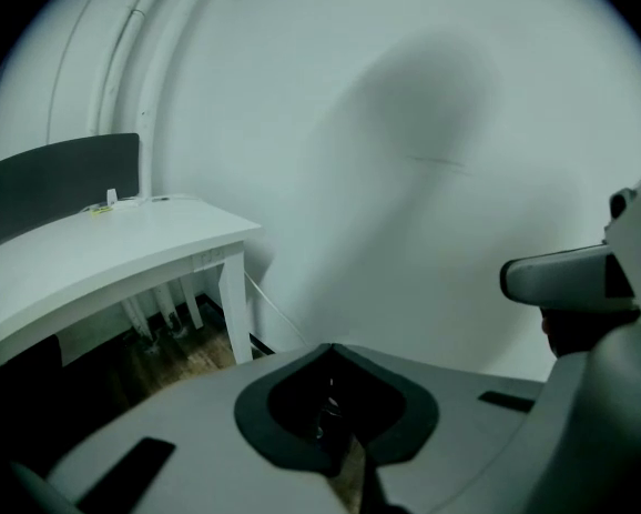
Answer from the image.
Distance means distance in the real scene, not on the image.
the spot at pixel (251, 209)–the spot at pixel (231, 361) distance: 0.78 m.
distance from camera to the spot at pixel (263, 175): 0.49 m.
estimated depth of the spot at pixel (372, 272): 0.40 m.
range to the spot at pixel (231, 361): 0.75 m.
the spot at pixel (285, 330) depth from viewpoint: 0.67 m.
